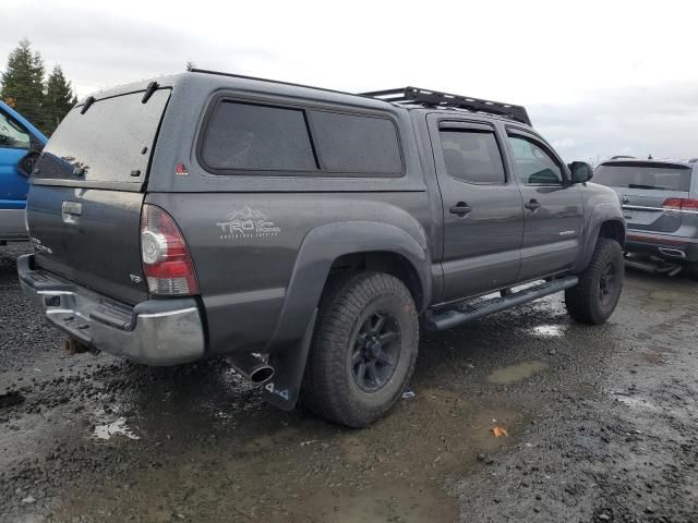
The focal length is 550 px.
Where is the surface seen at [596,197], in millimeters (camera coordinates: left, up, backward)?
(-2358, 609, -5207)

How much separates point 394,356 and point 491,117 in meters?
2.12

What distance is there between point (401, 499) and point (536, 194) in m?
2.82

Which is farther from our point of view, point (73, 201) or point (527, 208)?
point (527, 208)

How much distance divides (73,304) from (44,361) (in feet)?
4.35

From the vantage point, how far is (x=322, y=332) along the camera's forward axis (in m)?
2.94

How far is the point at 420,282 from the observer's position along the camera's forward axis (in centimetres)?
343

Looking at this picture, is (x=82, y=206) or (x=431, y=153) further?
(x=431, y=153)

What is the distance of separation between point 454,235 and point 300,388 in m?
1.47

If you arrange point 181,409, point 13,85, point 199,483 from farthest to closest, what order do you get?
point 13,85 → point 181,409 → point 199,483

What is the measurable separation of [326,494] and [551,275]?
3142 mm

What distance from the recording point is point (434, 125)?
3.69 m

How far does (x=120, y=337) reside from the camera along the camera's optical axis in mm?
2459

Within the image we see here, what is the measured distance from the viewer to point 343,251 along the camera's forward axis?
289 centimetres

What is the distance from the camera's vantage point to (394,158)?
3398 millimetres

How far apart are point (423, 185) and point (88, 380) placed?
258cm

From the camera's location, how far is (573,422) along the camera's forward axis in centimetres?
339

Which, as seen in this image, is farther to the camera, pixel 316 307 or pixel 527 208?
pixel 527 208

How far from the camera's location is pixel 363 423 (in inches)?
123

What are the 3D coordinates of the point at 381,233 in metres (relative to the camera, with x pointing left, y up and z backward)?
(-0.18, 0.16, -3.07)

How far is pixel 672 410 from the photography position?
367cm

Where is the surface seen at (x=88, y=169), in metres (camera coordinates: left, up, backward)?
(1.36, 0.48, -2.85)

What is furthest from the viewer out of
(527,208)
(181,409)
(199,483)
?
(527,208)
